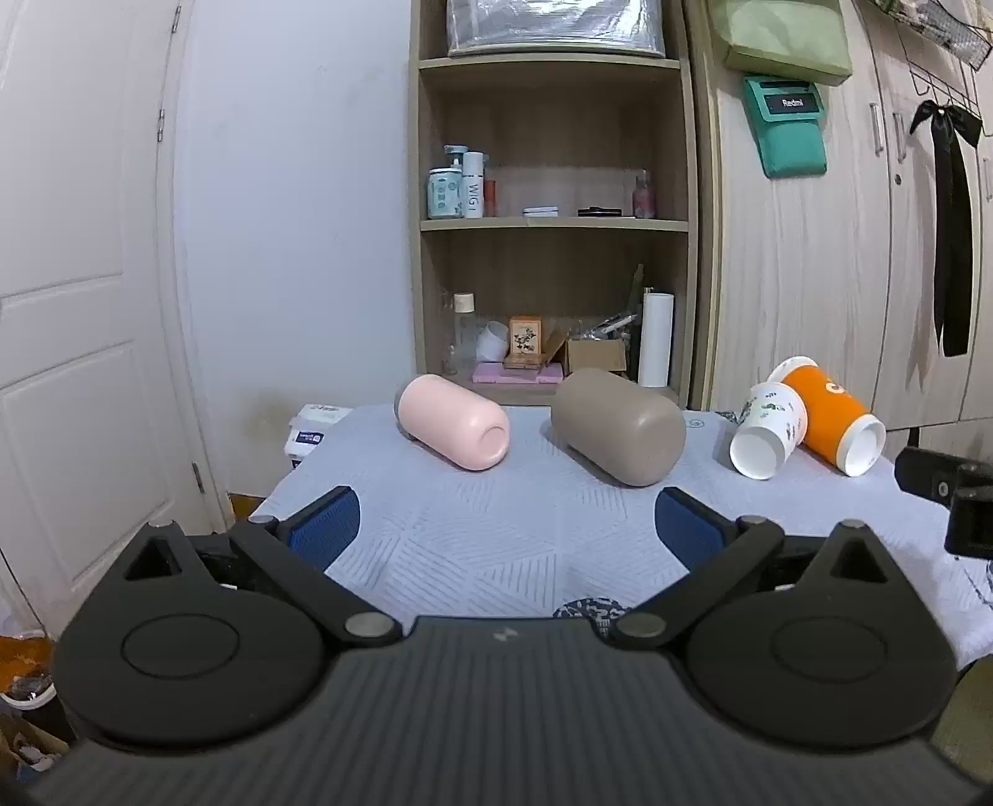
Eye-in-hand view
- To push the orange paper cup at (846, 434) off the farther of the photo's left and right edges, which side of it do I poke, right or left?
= right
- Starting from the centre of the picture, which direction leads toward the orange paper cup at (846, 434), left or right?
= right
